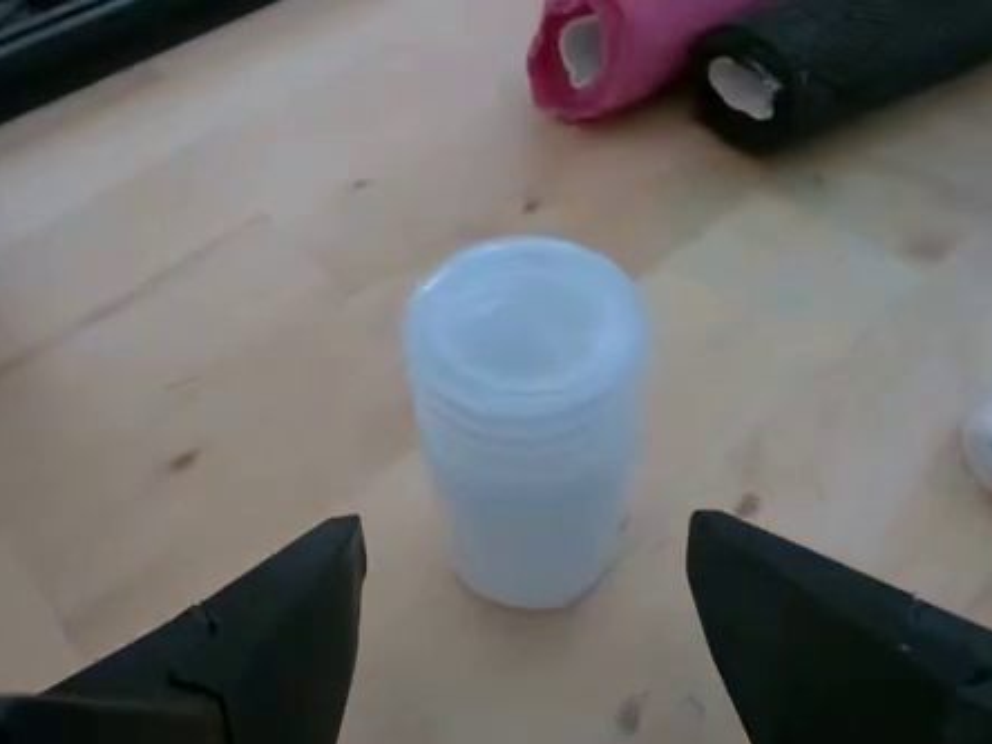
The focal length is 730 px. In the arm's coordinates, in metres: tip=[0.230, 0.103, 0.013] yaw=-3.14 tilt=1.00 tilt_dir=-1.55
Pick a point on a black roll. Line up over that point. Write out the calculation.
Black roll: at (816, 59)
Spot straight below the gripper: (528, 535)
Offset right in the image ≈ 0.084 m
Offset up in the image ≈ 0.137 m
Image right, in the arm's axes = (cos(yaw), sin(yaw)) = (cos(-3.14), sin(-3.14)) = (-1.000, -0.002)
Image up, in the arm's axes = (-sin(yaw), cos(yaw)) = (0.002, -1.000)
Move = offset right × image right + offset up × image up = 0.084 × (-1.000, -0.002) + 0.137 × (0.002, -1.000) = (-0.084, -0.137) m
Target = tip + move = (0.230, 0.103) + (-0.084, -0.137) = (0.146, -0.034) m
Length of the move = √((-0.084)² + (-0.137)²) = 0.161 m
Lined up already (within 0.02 m)? 0.161 ≥ 0.02, so no
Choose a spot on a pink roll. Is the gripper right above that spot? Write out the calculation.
Pink roll: at (613, 43)
Spot straight below the gripper: (528, 535)
Offset right in the image ≈ 0.031 m
Offset up in the image ≈ 0.144 m
Image right, in the arm's axes = (cos(yaw), sin(yaw)) = (cos(-3.14), sin(-3.14)) = (-1.000, -0.002)
Image up, in the arm's axes = (-sin(yaw), cos(yaw)) = (0.002, -1.000)
Move = offset right × image right + offset up × image up = 0.031 × (-1.000, -0.002) + 0.144 × (0.002, -1.000) = (-0.031, -0.144) m
Target = tip + move = (0.230, 0.103) + (-0.031, -0.144) = (0.199, -0.041) m
Length of the move = √((-0.031)² + (-0.144)²) = 0.147 m
Lined up (within 0.02 m)? 0.147 ≥ 0.02, so no
